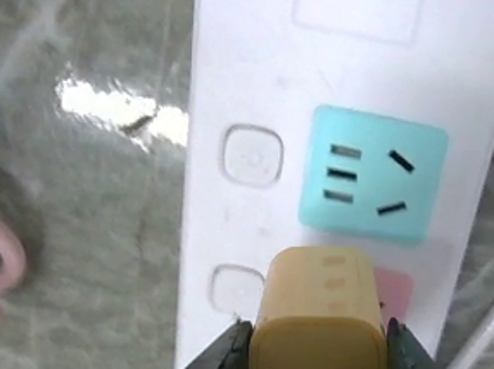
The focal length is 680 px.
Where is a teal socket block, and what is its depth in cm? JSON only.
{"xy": [373, 166], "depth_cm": 17.3}
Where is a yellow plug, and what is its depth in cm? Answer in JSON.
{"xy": [320, 345], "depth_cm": 13.1}
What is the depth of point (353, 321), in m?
0.13
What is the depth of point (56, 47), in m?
0.20
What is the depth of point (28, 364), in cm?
26.1
